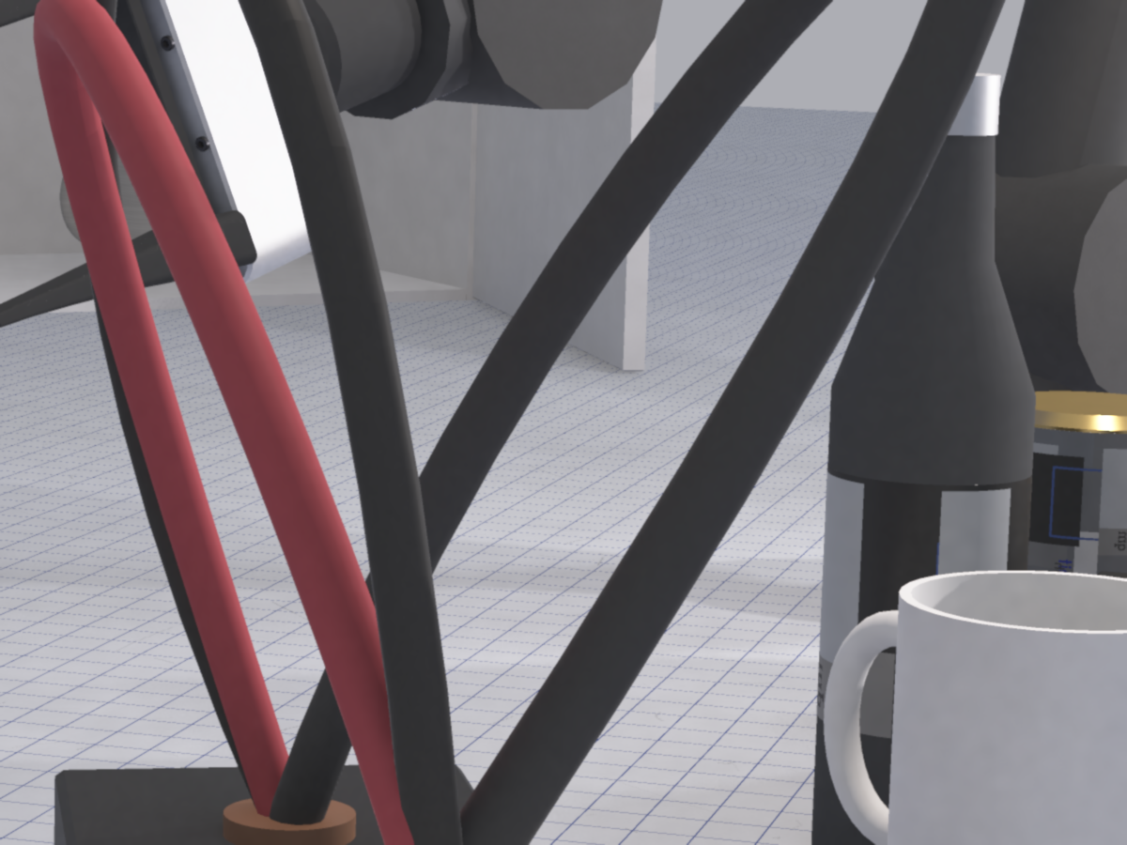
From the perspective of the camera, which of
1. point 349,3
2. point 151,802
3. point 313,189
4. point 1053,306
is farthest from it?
point 1053,306

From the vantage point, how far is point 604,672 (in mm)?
530

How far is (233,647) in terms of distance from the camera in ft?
2.405

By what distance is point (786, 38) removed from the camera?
60.7 centimetres

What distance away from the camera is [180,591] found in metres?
0.754

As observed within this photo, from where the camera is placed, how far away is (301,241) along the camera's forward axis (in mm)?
1095

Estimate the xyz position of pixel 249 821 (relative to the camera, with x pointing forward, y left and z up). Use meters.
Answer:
(0.733, 0.070, -0.088)

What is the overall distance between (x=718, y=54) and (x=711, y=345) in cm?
161.6

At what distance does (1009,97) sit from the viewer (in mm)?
1346

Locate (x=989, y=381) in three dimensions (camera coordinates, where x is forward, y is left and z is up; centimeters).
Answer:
(94.7, -12.2, 1.2)

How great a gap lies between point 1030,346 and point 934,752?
483 millimetres

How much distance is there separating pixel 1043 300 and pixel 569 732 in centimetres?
79.5

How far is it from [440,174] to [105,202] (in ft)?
5.868

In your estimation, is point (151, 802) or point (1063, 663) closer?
point (151, 802)

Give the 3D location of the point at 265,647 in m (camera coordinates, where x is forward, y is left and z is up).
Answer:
(1.241, 0.112, -0.084)

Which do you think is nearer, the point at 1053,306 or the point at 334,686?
the point at 334,686

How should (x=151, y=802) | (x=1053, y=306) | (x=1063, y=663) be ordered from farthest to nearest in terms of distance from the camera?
(x=1053, y=306) > (x=1063, y=663) > (x=151, y=802)

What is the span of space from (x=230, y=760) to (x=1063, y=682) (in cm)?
33.6

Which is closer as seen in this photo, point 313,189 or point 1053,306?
point 313,189

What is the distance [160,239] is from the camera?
564 mm

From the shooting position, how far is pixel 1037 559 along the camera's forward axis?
3.469ft

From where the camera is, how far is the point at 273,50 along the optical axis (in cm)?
51.6

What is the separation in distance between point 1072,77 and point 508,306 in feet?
3.464
